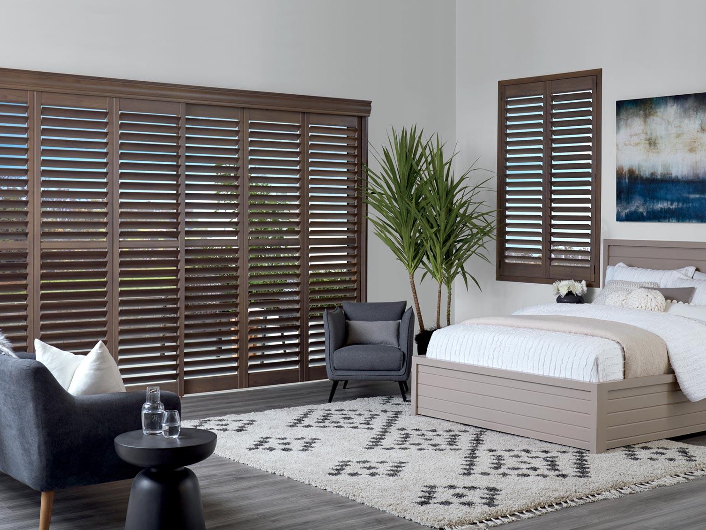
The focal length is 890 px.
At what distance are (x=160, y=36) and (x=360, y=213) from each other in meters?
2.17

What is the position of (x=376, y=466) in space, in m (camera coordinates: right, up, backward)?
(0.12, -1.02, -4.50)

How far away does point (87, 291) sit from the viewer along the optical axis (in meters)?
6.11

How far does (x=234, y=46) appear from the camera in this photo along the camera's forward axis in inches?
266

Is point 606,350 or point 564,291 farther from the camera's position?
point 564,291

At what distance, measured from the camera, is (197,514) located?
336 cm

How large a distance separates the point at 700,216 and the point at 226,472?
3.93 meters

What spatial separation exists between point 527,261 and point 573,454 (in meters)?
3.05

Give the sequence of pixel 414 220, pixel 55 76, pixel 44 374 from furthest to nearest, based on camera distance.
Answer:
pixel 414 220 → pixel 55 76 → pixel 44 374

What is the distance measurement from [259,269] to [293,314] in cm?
47

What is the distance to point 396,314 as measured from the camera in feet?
21.4

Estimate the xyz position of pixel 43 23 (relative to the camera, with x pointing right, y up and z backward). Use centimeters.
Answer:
(-206, 160, -591)

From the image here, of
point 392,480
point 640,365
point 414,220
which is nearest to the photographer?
point 392,480

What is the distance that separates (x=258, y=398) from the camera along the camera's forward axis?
6.48 metres

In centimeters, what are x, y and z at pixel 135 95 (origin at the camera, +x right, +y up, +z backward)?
(-153, 119, -625)

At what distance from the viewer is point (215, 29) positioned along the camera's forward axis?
667cm

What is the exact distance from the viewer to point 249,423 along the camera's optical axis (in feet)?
18.3

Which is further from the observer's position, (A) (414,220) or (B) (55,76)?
(A) (414,220)

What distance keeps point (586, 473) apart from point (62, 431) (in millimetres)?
2467

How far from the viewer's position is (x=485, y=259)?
7.85m

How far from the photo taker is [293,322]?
7.10m

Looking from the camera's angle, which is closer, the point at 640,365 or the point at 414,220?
the point at 640,365

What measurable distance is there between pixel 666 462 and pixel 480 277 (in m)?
3.59
